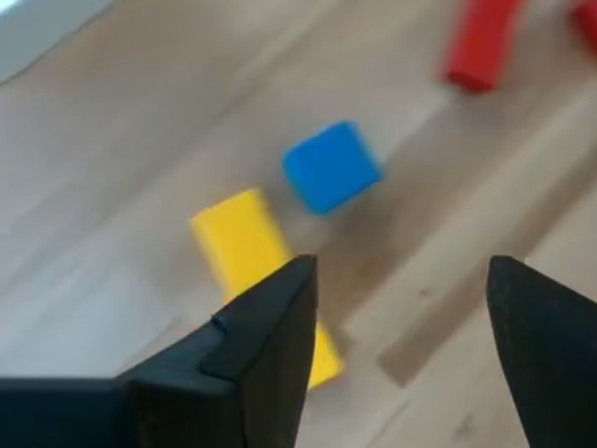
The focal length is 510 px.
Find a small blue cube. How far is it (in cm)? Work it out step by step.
Pixel: (332, 170)
Edge pixels: (295, 188), (366, 148)
Span in the image = √((366 - 295)² + (188 - 148)²) = 81 px
Real span ≈ 3.5 cm
Distance from the camera = focal length · real span / span in the image = 510 · 3.5 / 81 = 22.0 cm
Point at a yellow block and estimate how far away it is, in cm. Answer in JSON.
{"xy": [238, 233], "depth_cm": 22.4}
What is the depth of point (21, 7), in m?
0.177
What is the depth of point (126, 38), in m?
0.228
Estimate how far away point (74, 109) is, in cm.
22.3
